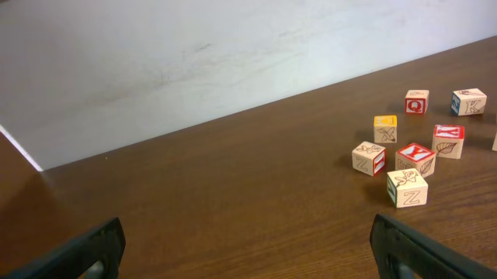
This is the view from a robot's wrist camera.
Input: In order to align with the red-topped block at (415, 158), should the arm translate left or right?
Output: Right.
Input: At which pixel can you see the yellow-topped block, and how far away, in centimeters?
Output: (385, 127), 36.8 cm
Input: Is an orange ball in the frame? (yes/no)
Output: No.
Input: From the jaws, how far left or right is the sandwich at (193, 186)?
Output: Not in frame.
